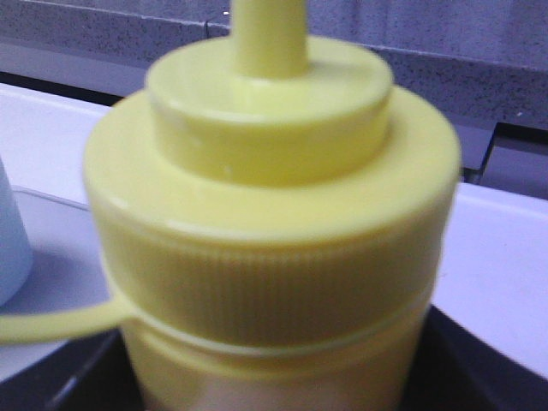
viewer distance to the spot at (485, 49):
27.9 cm
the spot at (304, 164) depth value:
5.6 cm
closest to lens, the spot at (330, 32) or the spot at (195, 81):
The spot at (195, 81)
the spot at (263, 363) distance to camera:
6.2 cm
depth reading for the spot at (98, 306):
7.3 cm
